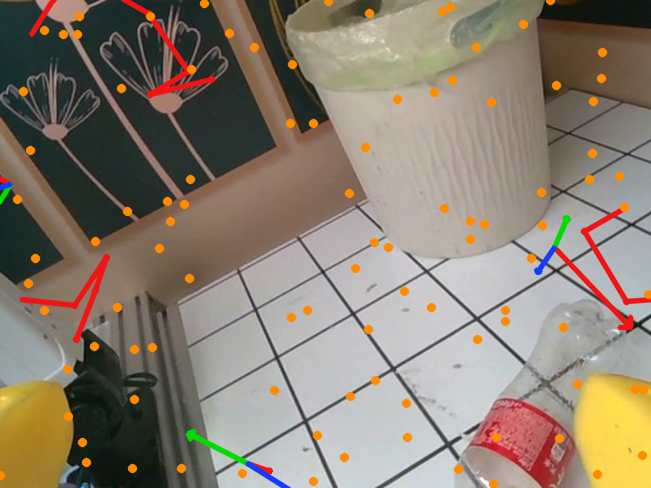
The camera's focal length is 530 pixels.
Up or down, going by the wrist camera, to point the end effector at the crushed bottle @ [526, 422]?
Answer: down
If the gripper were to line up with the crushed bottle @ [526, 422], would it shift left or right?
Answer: right
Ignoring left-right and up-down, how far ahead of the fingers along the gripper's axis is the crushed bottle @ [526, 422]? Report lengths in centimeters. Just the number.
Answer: 19.8
